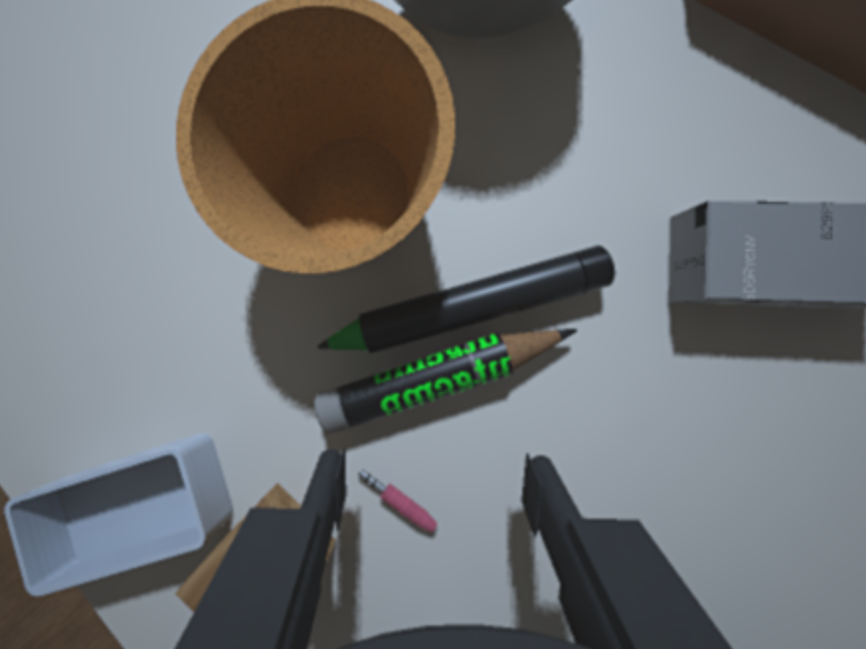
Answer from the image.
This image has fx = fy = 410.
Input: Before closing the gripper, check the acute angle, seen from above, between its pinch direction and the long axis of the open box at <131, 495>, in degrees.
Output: 19
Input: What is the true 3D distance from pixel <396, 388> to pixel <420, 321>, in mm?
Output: 29
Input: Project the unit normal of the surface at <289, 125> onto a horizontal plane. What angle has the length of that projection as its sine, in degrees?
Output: 78
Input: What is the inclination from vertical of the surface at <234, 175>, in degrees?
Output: 12
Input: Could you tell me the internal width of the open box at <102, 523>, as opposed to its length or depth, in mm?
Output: 38
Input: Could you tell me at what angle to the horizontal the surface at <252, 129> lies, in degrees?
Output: 78
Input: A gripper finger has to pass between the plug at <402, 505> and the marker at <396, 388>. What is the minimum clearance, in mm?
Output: 20
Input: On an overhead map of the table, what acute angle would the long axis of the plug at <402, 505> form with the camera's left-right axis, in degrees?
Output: 35
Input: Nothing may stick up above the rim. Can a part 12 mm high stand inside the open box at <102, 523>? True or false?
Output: true
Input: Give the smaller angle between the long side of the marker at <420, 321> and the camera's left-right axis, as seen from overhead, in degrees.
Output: 16
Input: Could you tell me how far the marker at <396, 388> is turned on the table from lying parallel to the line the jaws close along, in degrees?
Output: 20
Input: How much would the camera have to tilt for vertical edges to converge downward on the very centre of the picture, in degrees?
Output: 0
